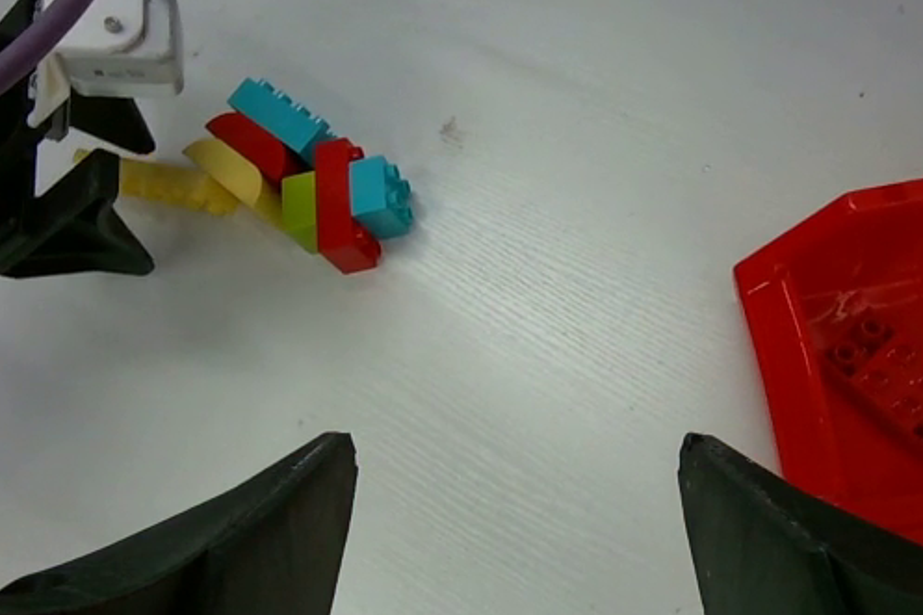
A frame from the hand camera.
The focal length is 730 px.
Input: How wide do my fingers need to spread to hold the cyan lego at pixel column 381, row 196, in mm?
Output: Approximately 31 mm.
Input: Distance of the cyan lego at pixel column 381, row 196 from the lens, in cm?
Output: Approximately 36.7 cm.
